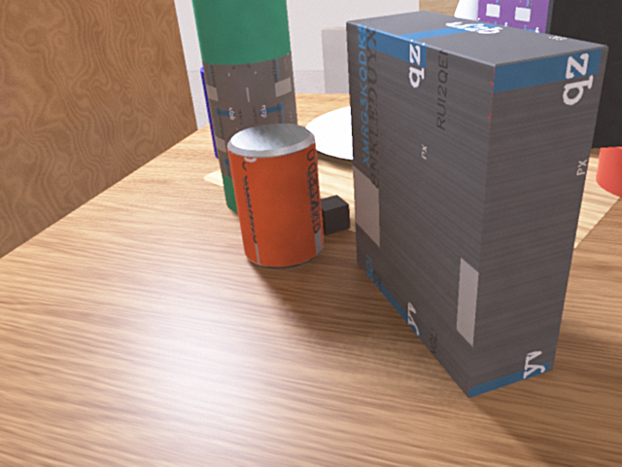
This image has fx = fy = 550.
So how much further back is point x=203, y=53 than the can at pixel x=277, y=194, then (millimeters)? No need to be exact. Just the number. 74
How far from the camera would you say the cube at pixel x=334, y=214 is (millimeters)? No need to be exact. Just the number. 524
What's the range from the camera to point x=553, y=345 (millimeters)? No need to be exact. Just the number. 341
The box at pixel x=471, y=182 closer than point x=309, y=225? yes
